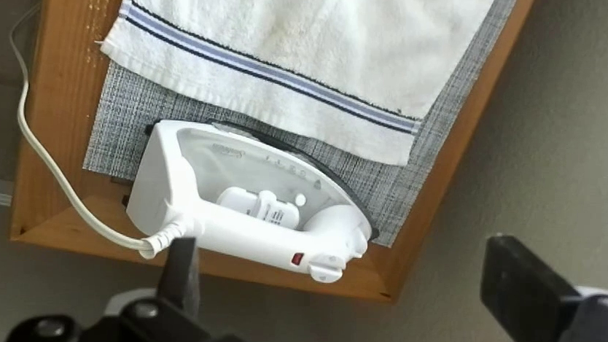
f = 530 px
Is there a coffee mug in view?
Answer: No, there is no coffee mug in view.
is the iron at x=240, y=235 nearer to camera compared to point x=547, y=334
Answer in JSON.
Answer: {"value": false}
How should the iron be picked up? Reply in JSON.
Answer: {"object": "iron", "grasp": "by the handle", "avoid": "the metal soleplate, which may be hot", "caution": "keep the cord from snagging"}
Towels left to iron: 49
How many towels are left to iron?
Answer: There are 49 towels left to iron.
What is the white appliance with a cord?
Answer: A clothes iron
